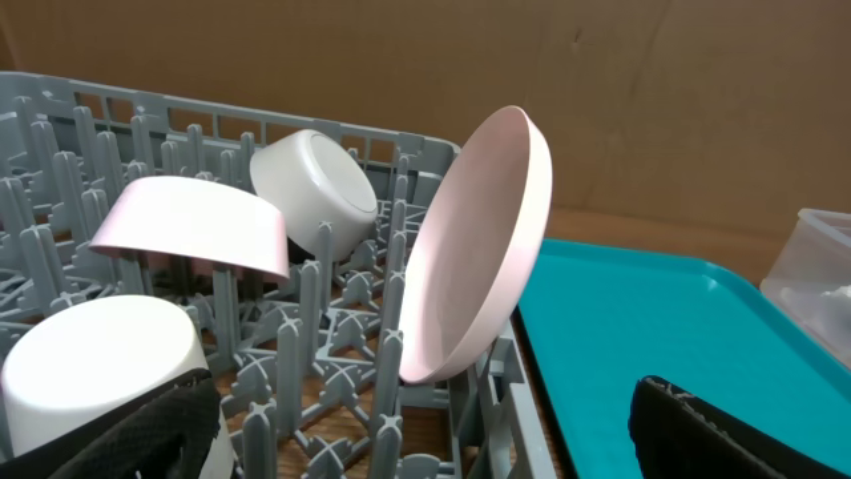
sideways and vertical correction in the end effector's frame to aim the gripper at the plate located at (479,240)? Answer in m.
0.036 m to the right and 0.056 m down
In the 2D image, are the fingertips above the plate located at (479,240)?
no
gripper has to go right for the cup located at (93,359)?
no
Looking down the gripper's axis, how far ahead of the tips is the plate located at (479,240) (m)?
approximately 0.192 m
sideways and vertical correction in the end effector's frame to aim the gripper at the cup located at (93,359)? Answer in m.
0.116 m to the left and 0.031 m down
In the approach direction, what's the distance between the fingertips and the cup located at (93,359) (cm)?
approximately 4.5 cm
